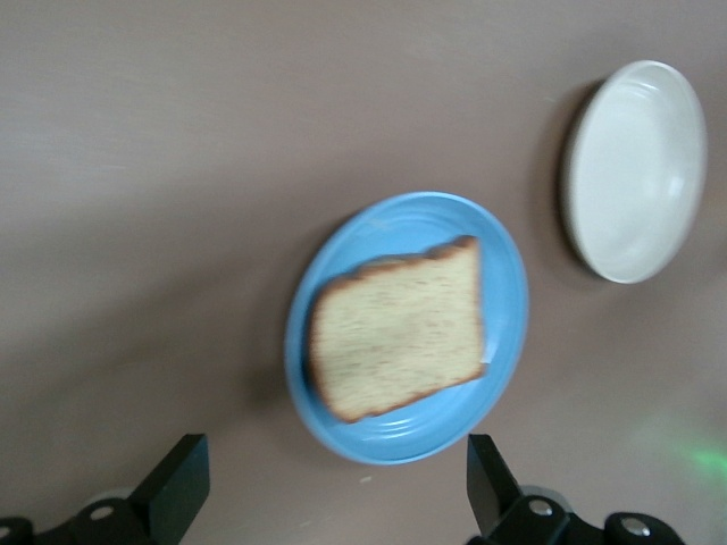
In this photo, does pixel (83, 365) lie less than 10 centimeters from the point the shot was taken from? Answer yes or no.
No.
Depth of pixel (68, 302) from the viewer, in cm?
That's 23.2 centimeters.
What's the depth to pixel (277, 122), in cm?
Maybe 26.8 centimeters.
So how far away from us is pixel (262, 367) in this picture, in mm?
292 millimeters from the camera.
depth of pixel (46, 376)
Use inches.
Approximately 9.2 inches.
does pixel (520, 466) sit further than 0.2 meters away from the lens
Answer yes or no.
Yes.
